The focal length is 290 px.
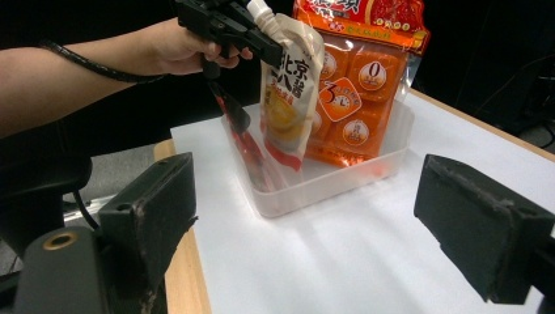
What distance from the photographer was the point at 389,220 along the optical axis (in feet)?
1.13

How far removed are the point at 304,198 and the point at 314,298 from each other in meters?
0.12

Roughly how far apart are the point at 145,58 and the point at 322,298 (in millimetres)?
353

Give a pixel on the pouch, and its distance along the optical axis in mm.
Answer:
[288, 98], 295 mm

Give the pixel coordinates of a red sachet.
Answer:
(251,153)

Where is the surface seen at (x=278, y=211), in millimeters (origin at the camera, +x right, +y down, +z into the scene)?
(2, 68, 351)

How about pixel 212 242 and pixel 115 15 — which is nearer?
pixel 212 242

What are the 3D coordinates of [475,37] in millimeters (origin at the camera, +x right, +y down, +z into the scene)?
(925, -555, 1312)

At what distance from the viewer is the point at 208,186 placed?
1.369ft

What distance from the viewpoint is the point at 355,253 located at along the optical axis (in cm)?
31.0

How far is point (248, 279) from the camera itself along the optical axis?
295 mm

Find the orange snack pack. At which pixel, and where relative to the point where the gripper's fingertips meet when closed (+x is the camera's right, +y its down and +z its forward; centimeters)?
[356,98], offset (10.1, -8.6, 28.0)

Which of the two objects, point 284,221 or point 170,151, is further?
point 170,151

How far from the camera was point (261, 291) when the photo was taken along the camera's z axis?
28.4 centimetres

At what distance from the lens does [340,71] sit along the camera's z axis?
38.9 centimetres

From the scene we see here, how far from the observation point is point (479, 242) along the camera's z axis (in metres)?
0.07

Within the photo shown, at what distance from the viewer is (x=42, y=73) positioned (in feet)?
1.15

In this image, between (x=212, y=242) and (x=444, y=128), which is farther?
(x=444, y=128)

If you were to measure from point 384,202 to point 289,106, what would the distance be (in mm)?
181

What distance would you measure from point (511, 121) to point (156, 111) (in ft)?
5.84

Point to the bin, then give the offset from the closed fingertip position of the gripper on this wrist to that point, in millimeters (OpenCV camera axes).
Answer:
(327, 186), offset (55, 31, 245)
